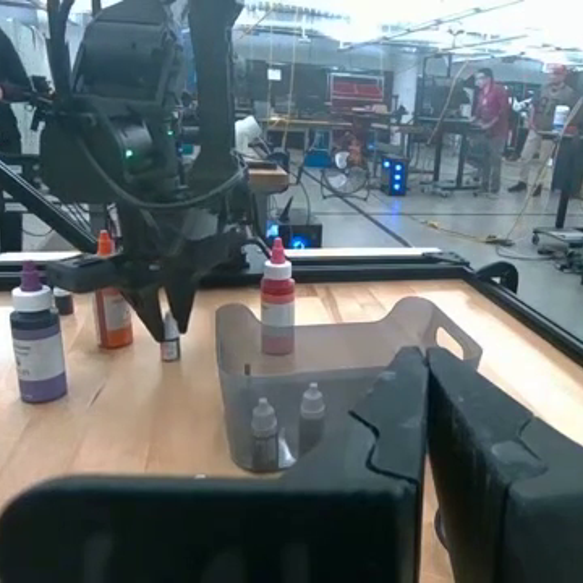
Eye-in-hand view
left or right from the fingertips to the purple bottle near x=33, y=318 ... Left
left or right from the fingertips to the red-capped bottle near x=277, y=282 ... Left
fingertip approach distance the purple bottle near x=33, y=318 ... 30.0 cm
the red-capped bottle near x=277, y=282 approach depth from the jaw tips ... 34.3 cm
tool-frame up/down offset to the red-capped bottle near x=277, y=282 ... Down: 9.9 cm
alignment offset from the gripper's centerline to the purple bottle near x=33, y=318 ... Left: 29.0 cm / down: 11.5 cm
